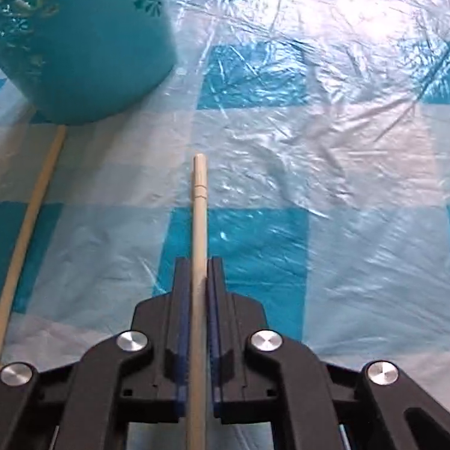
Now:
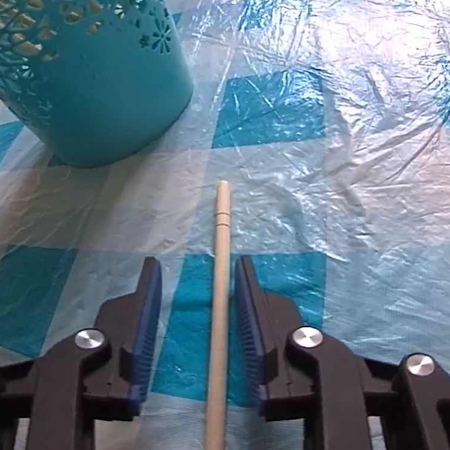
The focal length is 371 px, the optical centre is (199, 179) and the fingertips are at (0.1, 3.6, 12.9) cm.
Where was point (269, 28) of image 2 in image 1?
[253, 1]
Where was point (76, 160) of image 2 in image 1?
[62, 117]
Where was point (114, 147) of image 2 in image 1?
[101, 105]
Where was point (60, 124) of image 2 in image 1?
[50, 81]
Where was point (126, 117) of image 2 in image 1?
[115, 76]
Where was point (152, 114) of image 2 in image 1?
[140, 74]
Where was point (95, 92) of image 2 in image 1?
[88, 50]
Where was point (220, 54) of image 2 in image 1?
[204, 22]
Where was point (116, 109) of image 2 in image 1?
[106, 67]
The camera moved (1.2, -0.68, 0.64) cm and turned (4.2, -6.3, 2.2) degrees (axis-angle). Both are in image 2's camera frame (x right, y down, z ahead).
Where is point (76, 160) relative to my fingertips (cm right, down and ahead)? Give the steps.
In image 1: (62, 117)
Lens distortion: too large to triangulate
Depth ≈ 20.0 cm
Right of the camera ≈ -6.9 cm
Down from the camera ≈ -1.1 cm
Offset = (right, down, depth) - fingertips = (-6.9, -1.1, 20.0) - (0.1, 3.6, 12.9) = (-7.0, -4.7, 7.1) cm
Between the fingers? no
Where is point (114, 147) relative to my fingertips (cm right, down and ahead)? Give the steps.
In image 1: (101, 105)
Lens distortion: too large to triangulate
Depth ≈ 19.1 cm
Right of the camera = (x - centre x) * depth / focal length = (114 - 199) * 19.1 / 371 = -4.4 cm
Down from the camera = (y - centre y) * depth / focal length = (147 - 179) * 19.1 / 371 = -1.6 cm
Offset = (right, down, depth) - fingertips = (-4.4, -1.6, 19.1) - (0.1, 3.6, 12.9) = (-4.5, -5.2, 6.2) cm
Between the fingers? no
